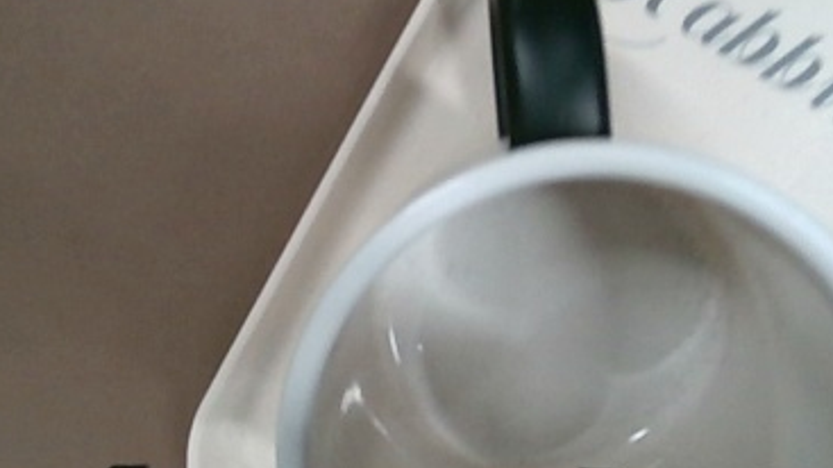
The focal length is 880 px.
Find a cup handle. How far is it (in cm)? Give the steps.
Pixel: (550, 69)
Opposite edges: (494, 53), (602, 43)
Apparent span = √((602 - 494)² + (53 - 43)²) = 108 px
Real span ≈ 1.7 cm
Depth = focal length × real span / apparent span = 880 × 1.7 / 108 = 13.9 cm
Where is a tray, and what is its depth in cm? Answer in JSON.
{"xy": [831, 19], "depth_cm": 20.3}
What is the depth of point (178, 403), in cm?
22.7
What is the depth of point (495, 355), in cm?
21.7
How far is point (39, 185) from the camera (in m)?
0.221
